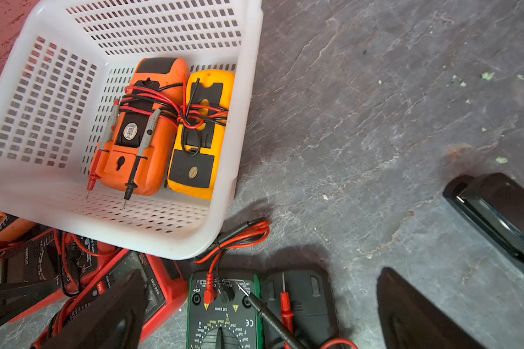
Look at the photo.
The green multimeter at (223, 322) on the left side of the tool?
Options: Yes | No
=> Yes
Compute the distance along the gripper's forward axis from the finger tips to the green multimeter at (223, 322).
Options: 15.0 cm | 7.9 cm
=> 7.9 cm
